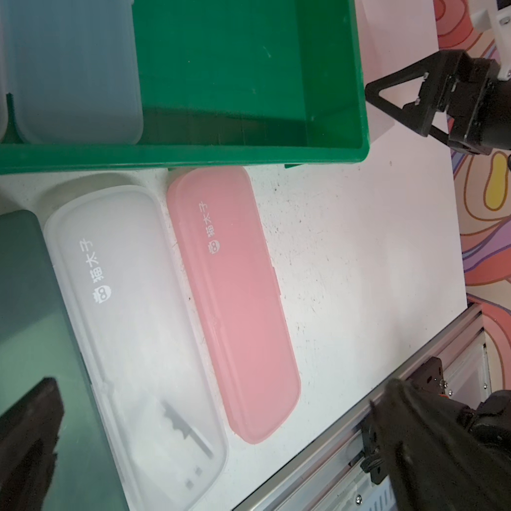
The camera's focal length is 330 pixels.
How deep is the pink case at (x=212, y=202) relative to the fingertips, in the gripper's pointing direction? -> 6.6 in
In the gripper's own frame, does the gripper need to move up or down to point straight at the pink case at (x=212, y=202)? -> down
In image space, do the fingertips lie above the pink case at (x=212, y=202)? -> no
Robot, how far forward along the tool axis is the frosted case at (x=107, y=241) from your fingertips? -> 4.5 in
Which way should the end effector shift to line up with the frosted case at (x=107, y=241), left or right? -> left
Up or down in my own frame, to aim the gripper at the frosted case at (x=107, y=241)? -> down
